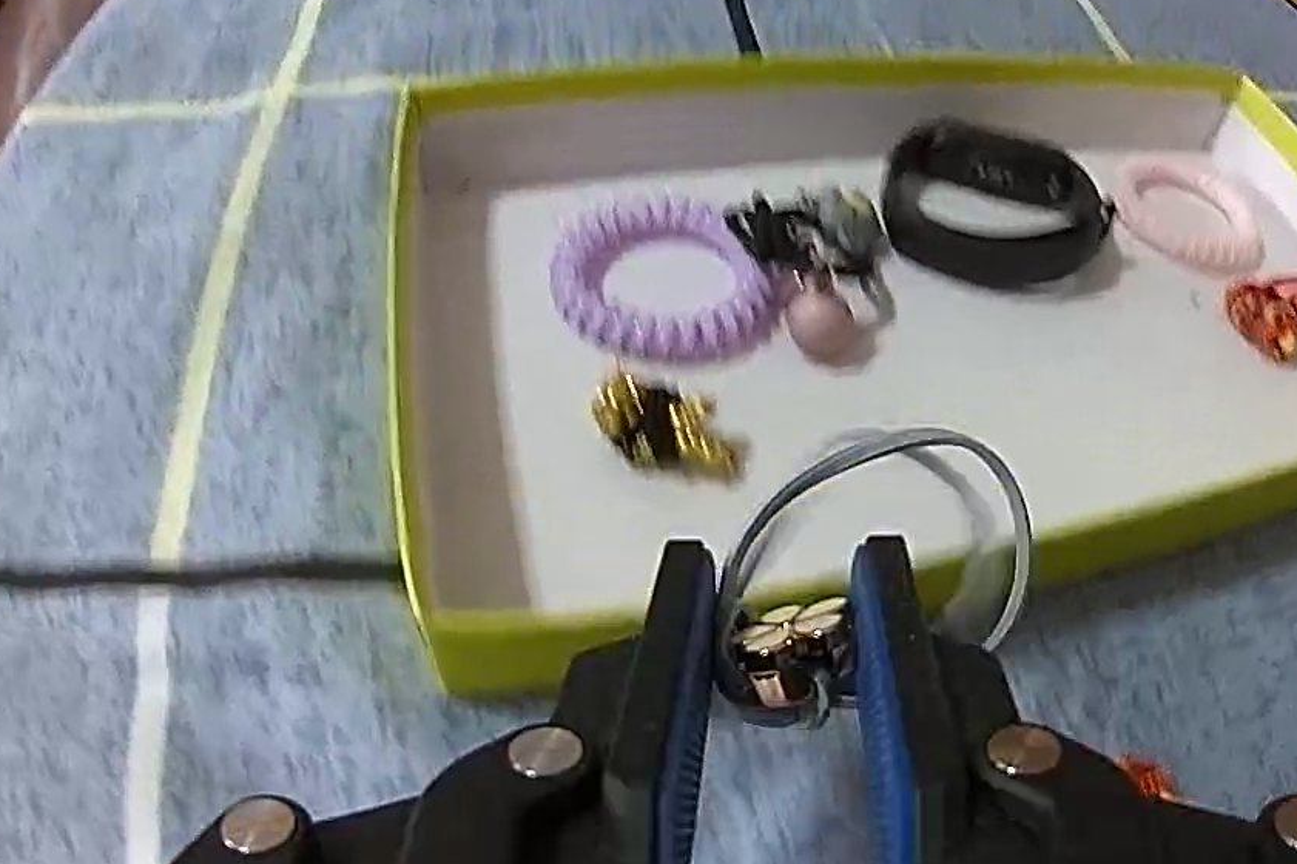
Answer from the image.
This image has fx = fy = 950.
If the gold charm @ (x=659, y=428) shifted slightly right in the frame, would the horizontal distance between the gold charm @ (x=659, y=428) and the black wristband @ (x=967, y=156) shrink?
Yes
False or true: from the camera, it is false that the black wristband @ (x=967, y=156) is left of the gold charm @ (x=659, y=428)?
True
